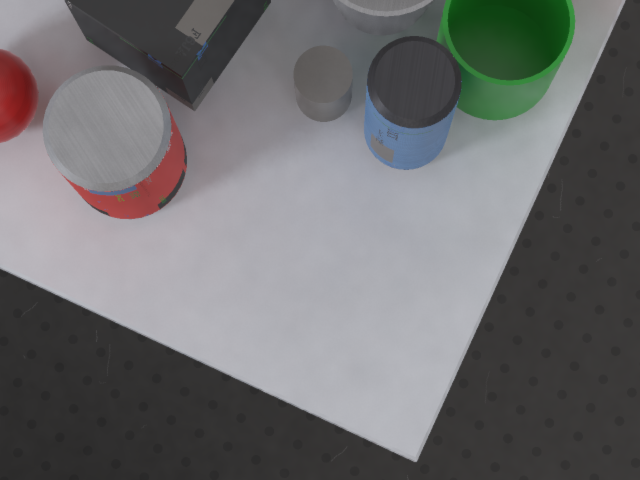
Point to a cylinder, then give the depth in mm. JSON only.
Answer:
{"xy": [323, 83], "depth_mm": 1025}

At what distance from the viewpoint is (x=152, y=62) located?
1003 millimetres

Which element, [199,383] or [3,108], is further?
[199,383]

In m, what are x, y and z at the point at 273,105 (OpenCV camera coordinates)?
(-0.030, -0.086, 1.077)

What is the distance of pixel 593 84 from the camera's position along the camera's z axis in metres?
1.814

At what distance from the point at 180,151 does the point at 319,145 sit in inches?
3.85

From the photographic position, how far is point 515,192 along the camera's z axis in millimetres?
1068

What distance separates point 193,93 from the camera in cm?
104.1

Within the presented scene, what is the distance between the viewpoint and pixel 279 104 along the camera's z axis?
3.535ft

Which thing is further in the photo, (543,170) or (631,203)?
(631,203)

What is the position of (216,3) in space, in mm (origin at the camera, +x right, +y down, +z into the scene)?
(-61, -139, 993)

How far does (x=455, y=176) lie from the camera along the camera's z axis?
3.509ft

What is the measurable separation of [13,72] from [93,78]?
87mm

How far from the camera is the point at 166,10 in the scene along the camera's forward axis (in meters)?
0.993

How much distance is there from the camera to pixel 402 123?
3.087 feet

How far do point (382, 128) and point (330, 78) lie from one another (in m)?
0.069

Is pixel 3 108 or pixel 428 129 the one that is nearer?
pixel 428 129

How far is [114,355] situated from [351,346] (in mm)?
763
